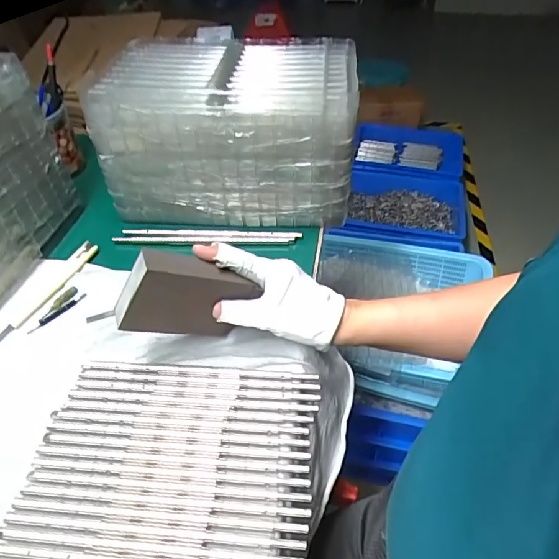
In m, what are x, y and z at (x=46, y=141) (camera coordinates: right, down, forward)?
(-0.246, -0.146, 0.478)

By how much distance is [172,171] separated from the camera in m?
0.484

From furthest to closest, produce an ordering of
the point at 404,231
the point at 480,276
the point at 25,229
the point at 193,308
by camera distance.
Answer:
the point at 404,231 → the point at 480,276 → the point at 25,229 → the point at 193,308

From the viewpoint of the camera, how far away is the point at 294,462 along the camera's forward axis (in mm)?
343

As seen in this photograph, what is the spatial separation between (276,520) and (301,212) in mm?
317

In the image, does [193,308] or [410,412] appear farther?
[410,412]

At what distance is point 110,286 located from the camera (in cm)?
47.3

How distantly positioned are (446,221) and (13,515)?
139.7cm

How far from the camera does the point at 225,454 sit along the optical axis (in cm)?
34.8

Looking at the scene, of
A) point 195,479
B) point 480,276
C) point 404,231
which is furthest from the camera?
point 404,231

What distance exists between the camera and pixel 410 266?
2.917ft

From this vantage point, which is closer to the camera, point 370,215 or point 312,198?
point 312,198

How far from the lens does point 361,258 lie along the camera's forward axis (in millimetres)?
906

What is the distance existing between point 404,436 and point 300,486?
24.17 inches

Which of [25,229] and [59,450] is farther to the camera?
[25,229]

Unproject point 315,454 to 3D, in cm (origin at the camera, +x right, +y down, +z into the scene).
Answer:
(3.3, 16.1, 41.8)

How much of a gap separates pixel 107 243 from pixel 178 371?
204 mm

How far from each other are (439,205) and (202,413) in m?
1.312

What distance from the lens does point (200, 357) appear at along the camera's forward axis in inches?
16.32

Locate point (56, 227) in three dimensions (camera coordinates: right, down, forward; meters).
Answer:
(-0.255, -0.059, 0.517)

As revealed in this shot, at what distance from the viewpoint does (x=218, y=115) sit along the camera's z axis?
0.440m

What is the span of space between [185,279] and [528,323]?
234 mm

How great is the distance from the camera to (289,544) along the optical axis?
0.305m
